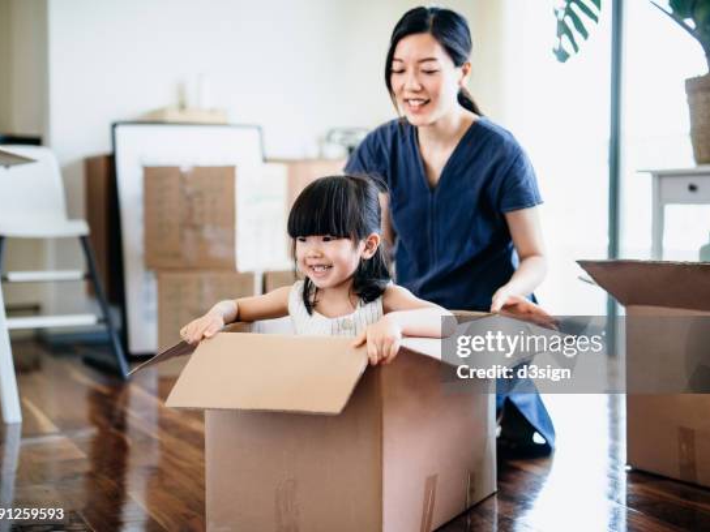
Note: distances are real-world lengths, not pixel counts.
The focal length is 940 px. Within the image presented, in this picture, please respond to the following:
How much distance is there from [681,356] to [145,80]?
9.63ft

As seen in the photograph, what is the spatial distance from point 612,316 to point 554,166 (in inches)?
26.9

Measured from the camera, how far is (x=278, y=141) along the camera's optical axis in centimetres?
440

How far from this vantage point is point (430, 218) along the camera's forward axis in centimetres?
213

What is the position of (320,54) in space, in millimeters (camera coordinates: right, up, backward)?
(-165, 1010, -4487)

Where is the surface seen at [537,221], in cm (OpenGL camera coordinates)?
(40, 10, -205)

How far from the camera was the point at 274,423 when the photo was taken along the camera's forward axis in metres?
1.47

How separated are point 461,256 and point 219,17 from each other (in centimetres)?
255

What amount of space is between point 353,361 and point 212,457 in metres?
0.34

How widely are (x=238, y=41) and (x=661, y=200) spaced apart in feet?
7.50

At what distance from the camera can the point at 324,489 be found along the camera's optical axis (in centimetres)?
146

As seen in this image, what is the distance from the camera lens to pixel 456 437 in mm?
1646

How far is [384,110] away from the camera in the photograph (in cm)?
460

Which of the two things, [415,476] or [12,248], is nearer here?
[415,476]

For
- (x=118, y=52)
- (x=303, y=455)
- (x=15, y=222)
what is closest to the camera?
(x=303, y=455)

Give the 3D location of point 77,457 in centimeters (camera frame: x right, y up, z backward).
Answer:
(-65, -44, -220)

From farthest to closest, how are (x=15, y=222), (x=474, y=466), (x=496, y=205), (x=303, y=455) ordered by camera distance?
(x=15, y=222) > (x=496, y=205) > (x=474, y=466) > (x=303, y=455)

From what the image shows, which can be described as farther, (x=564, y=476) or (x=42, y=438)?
(x=42, y=438)

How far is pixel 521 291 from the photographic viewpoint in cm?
187

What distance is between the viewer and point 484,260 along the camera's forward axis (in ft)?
7.00

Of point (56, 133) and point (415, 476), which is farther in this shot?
point (56, 133)

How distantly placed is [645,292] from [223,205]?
2017mm

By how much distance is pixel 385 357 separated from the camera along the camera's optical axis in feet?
4.49
